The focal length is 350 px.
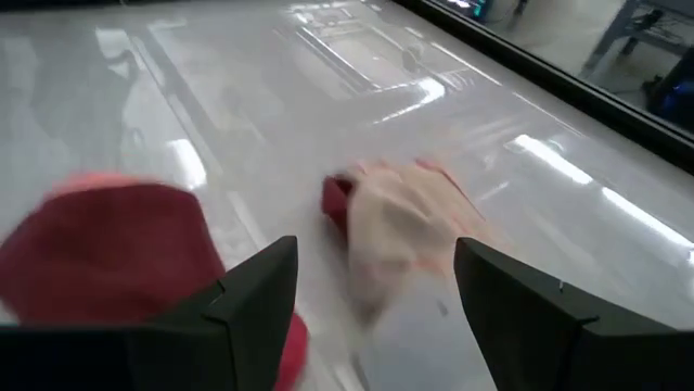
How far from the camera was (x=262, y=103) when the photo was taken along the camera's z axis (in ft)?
0.877

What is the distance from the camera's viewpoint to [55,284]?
14.1cm

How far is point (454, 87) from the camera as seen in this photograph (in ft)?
1.036

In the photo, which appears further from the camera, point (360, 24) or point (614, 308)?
point (360, 24)

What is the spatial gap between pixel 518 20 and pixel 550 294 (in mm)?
3494

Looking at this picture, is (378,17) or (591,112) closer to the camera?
(591,112)

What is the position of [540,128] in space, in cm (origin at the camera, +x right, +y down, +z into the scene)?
(15.7, -5.3, 28.2)

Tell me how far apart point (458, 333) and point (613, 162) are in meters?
0.203

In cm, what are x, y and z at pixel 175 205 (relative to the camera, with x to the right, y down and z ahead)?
(-8.5, 0.6, 17.5)

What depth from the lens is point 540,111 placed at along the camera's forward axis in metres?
0.301

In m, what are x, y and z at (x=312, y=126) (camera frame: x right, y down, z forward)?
(-0.024, -0.048, 0.254)

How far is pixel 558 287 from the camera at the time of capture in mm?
73

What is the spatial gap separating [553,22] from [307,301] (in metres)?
3.636

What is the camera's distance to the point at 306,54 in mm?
332

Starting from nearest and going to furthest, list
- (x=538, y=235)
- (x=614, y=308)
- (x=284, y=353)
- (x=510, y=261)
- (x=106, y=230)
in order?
(x=614, y=308) → (x=510, y=261) → (x=284, y=353) → (x=106, y=230) → (x=538, y=235)

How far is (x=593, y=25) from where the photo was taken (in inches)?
116.63

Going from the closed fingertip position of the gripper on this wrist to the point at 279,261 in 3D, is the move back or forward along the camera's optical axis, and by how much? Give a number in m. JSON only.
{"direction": "back", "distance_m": 0.026}

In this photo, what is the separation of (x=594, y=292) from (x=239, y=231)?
18.7 cm

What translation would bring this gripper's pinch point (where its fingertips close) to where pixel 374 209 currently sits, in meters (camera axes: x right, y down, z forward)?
(0.002, -0.012, 0.044)

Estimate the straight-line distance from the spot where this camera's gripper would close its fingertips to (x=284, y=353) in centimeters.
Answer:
5.4

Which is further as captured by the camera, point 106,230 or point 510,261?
point 106,230

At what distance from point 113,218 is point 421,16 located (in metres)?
0.402

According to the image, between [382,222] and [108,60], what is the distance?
0.928 feet

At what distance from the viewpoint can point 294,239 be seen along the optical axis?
0.332ft

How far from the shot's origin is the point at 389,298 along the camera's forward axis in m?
0.141

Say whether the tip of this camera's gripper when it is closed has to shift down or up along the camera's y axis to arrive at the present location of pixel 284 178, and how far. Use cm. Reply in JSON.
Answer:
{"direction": "up", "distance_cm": 2.8}

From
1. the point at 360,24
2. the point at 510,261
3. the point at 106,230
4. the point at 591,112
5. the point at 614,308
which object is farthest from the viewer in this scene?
the point at 360,24
